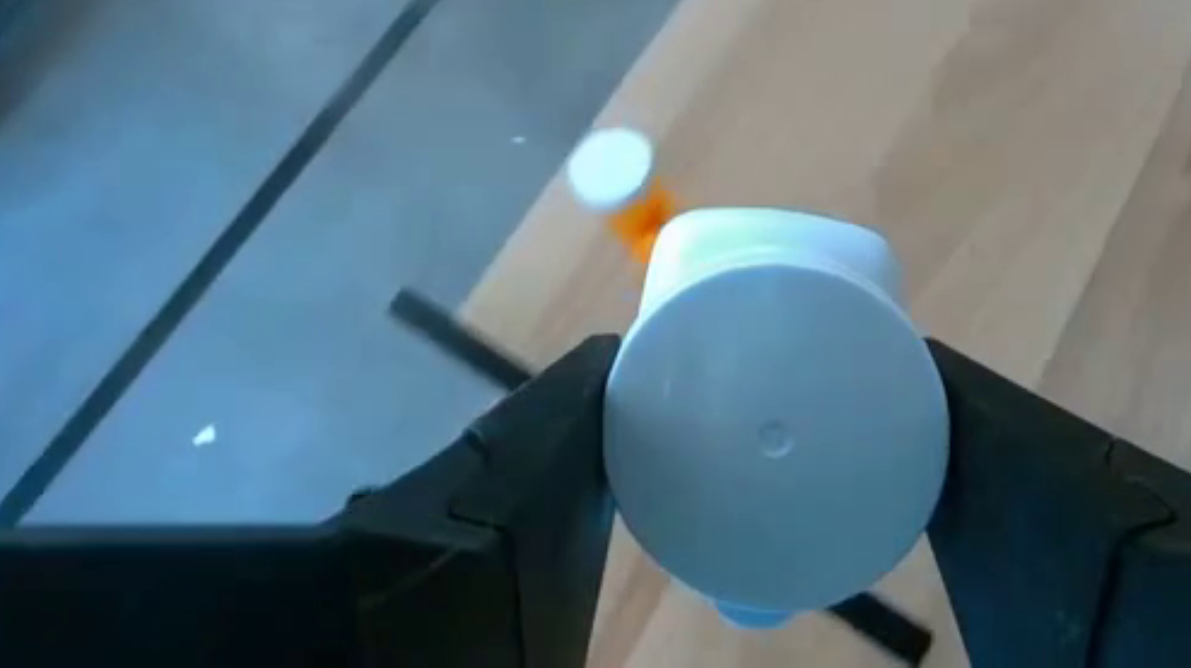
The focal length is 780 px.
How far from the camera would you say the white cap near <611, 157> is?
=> It's about 9.5 inches away.
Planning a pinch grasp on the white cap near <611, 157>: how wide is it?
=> Around 1.0 inches, I'd say.
